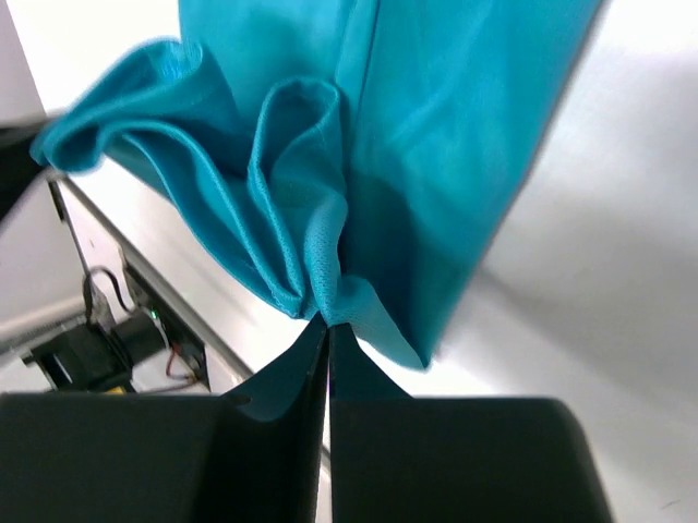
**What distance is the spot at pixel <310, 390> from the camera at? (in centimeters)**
Somewhere near 7.8 centimeters.

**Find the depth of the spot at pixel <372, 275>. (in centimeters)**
It's 22.4 centimeters away.

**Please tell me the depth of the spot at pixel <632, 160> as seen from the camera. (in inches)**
I'd estimate 5.2 inches.

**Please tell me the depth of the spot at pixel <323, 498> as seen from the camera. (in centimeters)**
I'd say 6.8 centimeters.

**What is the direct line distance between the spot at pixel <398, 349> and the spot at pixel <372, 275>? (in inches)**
About 1.6 inches apart.

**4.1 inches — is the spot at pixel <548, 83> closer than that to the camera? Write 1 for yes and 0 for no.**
0

